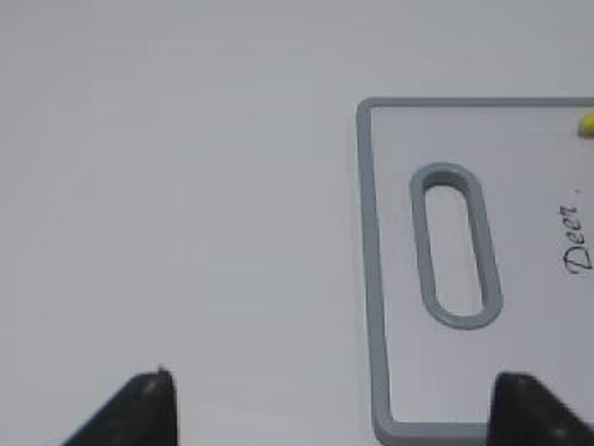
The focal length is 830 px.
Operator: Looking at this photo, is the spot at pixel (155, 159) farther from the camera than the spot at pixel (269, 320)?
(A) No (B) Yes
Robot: (B) Yes
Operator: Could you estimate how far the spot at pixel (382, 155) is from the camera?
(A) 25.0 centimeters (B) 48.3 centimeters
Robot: (B) 48.3 centimeters
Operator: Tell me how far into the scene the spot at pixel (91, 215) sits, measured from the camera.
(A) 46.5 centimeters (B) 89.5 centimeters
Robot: (A) 46.5 centimeters
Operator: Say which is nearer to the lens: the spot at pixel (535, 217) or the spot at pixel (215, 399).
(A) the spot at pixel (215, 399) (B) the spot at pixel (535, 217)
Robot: (A) the spot at pixel (215, 399)
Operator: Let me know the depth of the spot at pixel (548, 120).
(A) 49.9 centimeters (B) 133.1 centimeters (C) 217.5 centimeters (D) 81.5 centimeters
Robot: (A) 49.9 centimeters
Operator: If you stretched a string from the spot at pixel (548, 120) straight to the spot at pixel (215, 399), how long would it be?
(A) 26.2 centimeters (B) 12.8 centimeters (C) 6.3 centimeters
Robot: (A) 26.2 centimeters
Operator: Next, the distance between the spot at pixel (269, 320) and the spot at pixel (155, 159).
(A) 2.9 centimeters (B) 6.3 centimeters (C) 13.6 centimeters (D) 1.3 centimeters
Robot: (C) 13.6 centimeters
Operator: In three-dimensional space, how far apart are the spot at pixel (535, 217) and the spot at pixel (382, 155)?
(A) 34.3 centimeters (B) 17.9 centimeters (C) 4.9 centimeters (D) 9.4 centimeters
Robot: (D) 9.4 centimeters
